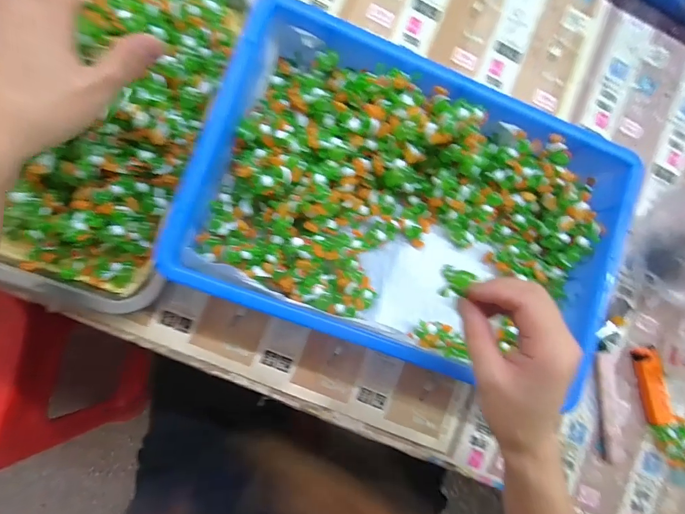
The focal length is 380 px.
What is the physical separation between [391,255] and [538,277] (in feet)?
0.464

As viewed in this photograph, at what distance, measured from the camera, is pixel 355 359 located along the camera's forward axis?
359 millimetres

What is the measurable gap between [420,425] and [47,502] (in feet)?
3.715

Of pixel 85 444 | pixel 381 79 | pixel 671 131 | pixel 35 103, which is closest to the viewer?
pixel 35 103

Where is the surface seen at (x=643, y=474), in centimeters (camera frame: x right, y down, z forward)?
(31.9, 23.1, 38.6)

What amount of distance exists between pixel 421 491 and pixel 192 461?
0.996 feet

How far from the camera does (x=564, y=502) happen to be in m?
0.251

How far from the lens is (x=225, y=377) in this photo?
1.110ft

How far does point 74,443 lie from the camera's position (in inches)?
39.93

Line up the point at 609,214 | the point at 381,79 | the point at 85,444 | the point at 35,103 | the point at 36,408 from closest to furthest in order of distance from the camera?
the point at 35,103, the point at 381,79, the point at 609,214, the point at 36,408, the point at 85,444

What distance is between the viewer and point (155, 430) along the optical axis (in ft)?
1.570

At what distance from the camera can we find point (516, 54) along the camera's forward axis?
409mm

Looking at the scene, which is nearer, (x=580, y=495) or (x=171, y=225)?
(x=171, y=225)

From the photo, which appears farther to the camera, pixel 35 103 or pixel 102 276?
pixel 102 276

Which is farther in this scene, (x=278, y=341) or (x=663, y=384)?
(x=663, y=384)

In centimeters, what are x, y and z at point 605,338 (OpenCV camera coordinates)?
(27.5, 8.6, 39.0)

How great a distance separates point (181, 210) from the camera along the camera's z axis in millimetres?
292

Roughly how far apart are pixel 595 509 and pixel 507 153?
37.1 centimetres

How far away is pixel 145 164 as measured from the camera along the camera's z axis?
0.322 m

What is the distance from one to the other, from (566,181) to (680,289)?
0.150 meters

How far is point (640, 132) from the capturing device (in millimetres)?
420

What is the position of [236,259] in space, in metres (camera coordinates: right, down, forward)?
(-0.089, 0.003, 0.321)

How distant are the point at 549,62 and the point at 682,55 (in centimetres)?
16.2
